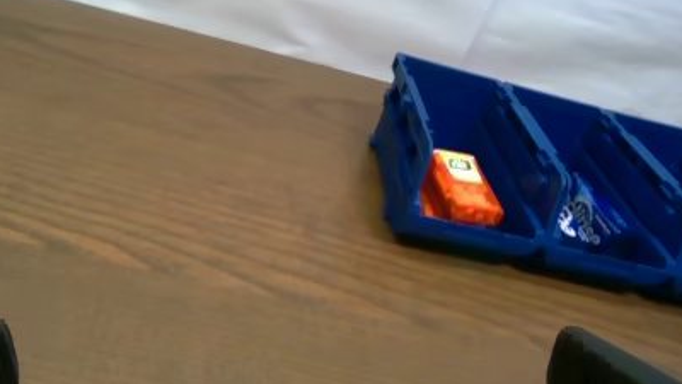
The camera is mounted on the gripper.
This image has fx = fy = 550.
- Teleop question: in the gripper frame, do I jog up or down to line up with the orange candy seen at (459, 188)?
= down
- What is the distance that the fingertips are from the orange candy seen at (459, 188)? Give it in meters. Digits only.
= 0.322
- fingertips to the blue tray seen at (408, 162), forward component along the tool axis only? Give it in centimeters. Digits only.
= 28.3
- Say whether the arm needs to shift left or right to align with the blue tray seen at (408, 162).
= right
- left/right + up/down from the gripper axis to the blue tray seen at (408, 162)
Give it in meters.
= right by 0.079 / down by 0.106
